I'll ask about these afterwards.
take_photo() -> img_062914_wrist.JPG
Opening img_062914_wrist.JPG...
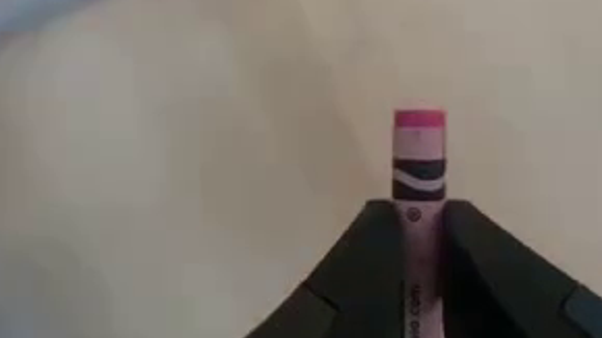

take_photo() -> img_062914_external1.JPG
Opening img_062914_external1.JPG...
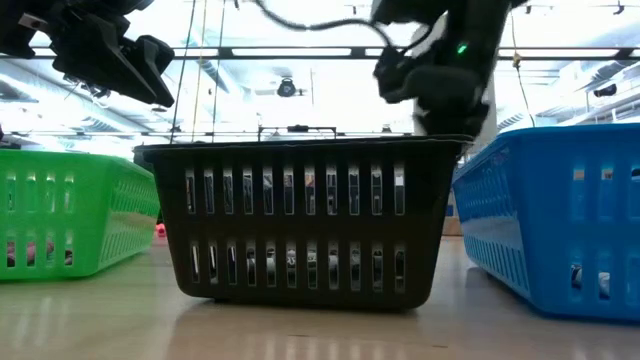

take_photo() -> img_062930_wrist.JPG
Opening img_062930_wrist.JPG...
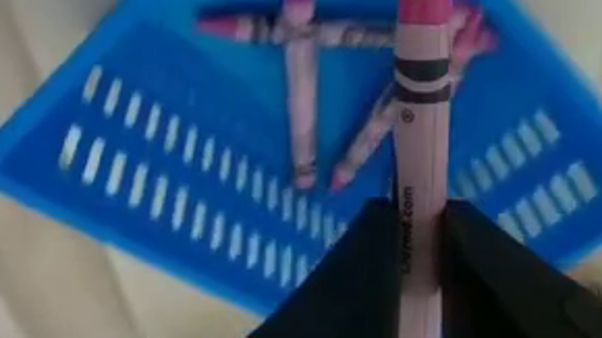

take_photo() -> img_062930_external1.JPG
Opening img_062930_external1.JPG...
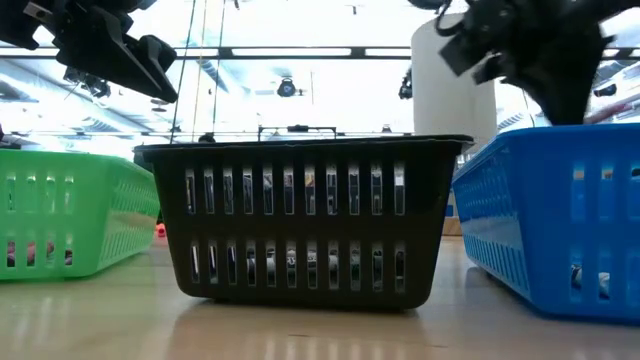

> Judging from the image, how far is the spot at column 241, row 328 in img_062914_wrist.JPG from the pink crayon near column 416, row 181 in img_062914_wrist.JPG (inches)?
3.3
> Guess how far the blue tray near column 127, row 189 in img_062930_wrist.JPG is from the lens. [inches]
7.3
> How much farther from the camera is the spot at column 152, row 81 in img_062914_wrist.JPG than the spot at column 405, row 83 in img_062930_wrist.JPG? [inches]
2.6
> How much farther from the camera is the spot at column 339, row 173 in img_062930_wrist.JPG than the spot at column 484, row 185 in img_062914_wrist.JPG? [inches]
2.7
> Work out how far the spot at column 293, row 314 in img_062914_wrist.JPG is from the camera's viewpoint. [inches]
2.7
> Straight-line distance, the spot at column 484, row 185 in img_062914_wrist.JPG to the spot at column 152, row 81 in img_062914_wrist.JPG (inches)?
3.2
